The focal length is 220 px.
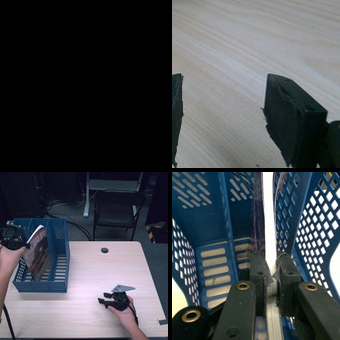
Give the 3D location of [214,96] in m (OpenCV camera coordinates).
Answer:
(-0.032, 0.009, 0.168)

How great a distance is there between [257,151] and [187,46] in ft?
0.376

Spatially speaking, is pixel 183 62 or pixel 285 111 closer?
pixel 285 111

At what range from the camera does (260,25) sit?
0.682 ft

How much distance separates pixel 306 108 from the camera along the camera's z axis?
75mm

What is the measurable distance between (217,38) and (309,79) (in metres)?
0.088

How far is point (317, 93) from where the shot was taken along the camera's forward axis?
16.6cm

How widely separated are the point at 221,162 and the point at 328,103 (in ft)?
0.267

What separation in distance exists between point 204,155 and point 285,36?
0.391 feet

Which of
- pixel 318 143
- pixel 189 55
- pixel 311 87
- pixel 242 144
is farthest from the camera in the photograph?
pixel 189 55

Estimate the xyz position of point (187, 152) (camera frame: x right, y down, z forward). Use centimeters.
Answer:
(-4.6, 4.7, 14.4)

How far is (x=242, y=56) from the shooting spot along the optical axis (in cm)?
18.8

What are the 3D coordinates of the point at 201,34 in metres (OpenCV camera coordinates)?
(-0.053, -0.048, 0.206)

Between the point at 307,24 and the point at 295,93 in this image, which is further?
the point at 307,24

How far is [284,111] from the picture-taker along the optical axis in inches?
3.37

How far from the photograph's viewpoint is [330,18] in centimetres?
20.7

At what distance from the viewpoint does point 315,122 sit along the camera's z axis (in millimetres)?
75

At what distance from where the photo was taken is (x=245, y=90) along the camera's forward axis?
0.556 ft

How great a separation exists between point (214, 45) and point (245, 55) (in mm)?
32

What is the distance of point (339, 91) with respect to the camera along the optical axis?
0.546ft

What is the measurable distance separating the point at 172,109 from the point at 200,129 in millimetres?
86

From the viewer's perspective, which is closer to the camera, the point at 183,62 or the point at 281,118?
the point at 281,118

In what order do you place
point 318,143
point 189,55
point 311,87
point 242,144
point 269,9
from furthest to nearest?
1. point 269,9
2. point 189,55
3. point 311,87
4. point 242,144
5. point 318,143
